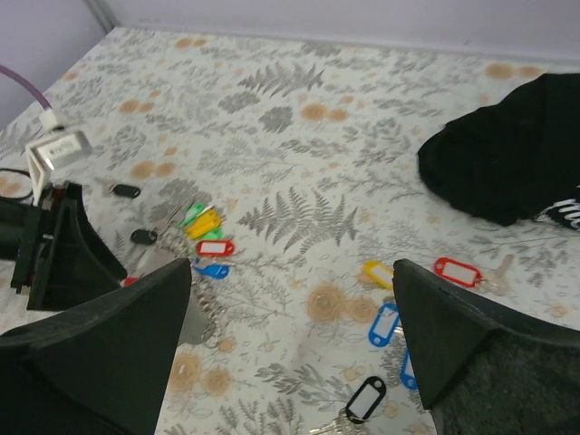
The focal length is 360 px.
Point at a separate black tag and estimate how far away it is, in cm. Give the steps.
Pixel: (367, 398)
Opposite edges: (355, 392), (375, 407)
Apparent size = √((375 − 355)² + (407 − 392)²) = 25 px
Real size ≈ 2.2 cm
Depth = focal length × real size / apparent size = 360 × 2.2 / 25 = 31.7 cm
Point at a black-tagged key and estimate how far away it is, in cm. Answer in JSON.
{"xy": [141, 236], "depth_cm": 48.2}
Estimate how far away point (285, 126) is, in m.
0.554
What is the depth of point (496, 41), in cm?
56.2
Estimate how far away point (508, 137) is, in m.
0.404
